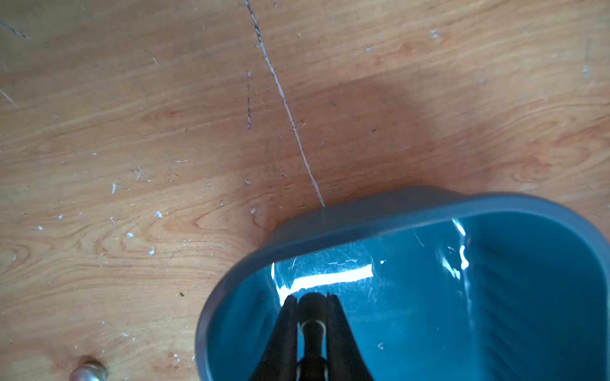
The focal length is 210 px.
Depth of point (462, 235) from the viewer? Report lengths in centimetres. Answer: The depth is 13.7 cm.
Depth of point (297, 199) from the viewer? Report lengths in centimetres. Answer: The depth is 14.0 cm.
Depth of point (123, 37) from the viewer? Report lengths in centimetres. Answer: The depth is 12.3 cm.
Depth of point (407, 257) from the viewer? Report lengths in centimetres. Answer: The depth is 14.2 cm.
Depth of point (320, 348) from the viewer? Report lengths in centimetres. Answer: The depth is 8.2 cm.
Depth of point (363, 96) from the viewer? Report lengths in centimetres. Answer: The depth is 12.6 cm.
